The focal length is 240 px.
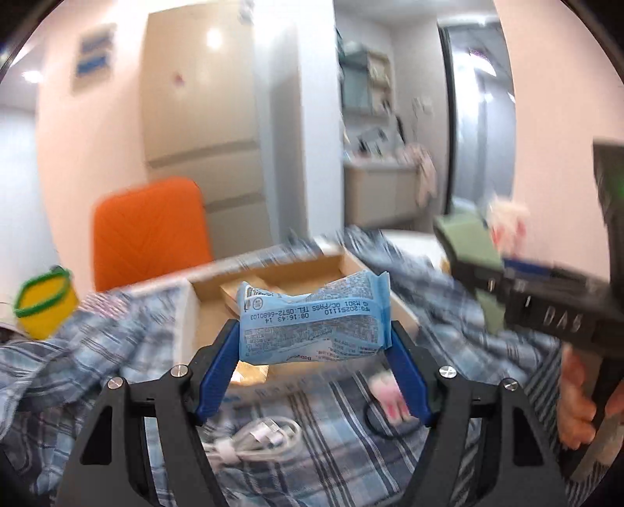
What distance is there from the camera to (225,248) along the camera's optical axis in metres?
1.070

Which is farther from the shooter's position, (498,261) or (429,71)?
(429,71)

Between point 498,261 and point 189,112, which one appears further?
point 189,112

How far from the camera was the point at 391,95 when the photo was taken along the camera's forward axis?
167.9cm

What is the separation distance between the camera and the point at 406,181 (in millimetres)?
1570

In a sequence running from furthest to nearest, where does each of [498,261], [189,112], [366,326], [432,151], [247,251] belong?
[432,151], [247,251], [189,112], [498,261], [366,326]

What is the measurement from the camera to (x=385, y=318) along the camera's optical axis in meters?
0.106

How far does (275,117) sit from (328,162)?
49.3 centimetres

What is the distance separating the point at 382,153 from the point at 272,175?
98.6 centimetres

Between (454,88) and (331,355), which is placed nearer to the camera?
(331,355)

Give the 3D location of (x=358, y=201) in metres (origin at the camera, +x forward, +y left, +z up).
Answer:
(1.448, -0.299, 0.368)

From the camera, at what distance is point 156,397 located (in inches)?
2.19

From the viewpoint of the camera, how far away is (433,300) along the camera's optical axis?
0.290 m

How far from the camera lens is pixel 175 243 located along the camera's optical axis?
1.462 ft

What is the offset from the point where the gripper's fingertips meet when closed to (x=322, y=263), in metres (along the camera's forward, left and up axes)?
(0.236, -0.018, 0.030)

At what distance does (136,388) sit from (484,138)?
11.770ft

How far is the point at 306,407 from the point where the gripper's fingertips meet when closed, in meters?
0.113

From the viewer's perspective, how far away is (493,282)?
0.107 metres

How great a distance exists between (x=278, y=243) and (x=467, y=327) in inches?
63.72

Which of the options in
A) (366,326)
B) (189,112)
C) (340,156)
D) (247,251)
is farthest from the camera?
(340,156)

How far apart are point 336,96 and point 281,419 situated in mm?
1398

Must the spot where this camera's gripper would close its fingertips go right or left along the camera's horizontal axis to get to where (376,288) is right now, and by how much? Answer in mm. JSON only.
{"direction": "right", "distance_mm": 32}

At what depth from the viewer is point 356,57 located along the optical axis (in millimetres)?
1386

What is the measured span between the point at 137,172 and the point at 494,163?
147.08 inches

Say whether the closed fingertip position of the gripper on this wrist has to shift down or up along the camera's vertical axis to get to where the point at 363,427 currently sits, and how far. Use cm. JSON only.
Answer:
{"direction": "down", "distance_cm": 10.9}

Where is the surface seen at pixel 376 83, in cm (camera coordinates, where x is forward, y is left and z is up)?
(156.8, -56.1, 150.3)

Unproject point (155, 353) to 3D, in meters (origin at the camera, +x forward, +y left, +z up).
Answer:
(0.236, 0.194, -0.117)
